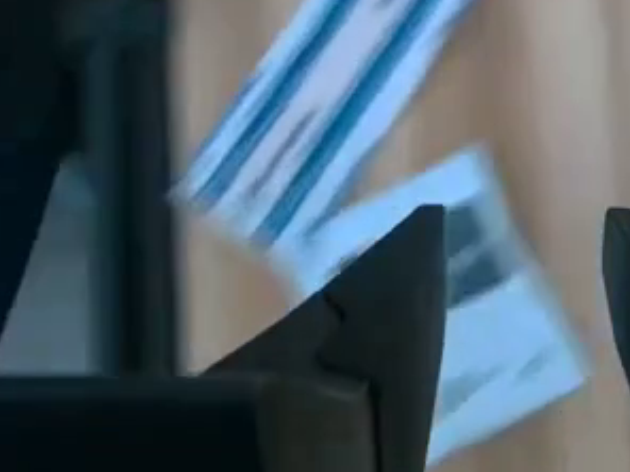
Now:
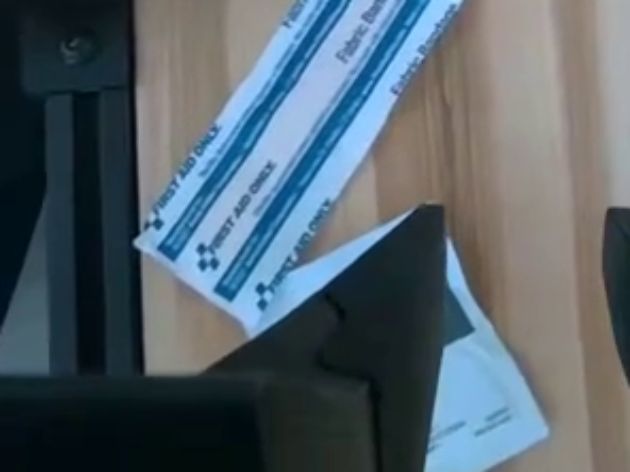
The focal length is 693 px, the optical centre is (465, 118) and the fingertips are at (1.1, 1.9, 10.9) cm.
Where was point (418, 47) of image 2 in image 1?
out of view
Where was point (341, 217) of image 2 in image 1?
[380, 167]
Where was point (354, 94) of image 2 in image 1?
[395, 44]
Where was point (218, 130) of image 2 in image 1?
[258, 79]
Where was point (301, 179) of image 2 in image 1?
[341, 128]
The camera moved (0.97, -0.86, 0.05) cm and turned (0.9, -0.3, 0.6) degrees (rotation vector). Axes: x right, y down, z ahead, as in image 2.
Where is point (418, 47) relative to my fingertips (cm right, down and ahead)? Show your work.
Match in image 1: out of view, so can't triangulate
Depth ~ 15.6 cm
Right of the camera = (x - centre x) * depth / focal length = (418 - 465) * 15.6 / 693 = -1.1 cm
Down from the camera = (y - centre y) * depth / focal length = (47 - 118) * 15.6 / 693 = -1.6 cm
From the fingertips = (right, down, depth) - fingertips = (-1.1, -1.6, 15.6) - (1.1, 1.9, 10.9) = (-2.2, -3.5, 4.7) cm
Between the fingers? no
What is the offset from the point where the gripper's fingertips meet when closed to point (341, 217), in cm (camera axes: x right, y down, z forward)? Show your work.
Match in image 1: (380, 167)
Lens distortion: small
Corrected for the turn = (380, 167) rotated by (-0.9, 0.3, -0.6) degrees = (384, 179)
Disparity in x = 384 - 341 = 43 px
Pixels from centre = 384 - 465 = -81 px
Depth = (focal length * move right - pixels from centre * move ahead) / disparity = (693 * 0.97 - (-81) * 0.05) / 43 = (672.21 - (-4.05)) / 43 = 676.26 / 43 = 15.7 cm
Right of the camera = (x - centre x) * depth / focal length = (341 - 465) * 15.7 / 693 = -2.8 cm
Down from the camera = (y - centre y) * depth / focal length = (217 - 118) * 15.7 / 693 = 2.2 cm
From the fingertips = (right, down, depth) - fingertips = (-2.8, 2.2, 15.7) - (1.1, 1.9, 10.9) = (-3.9, 0.3, 4.8) cm
Between the fingers? no
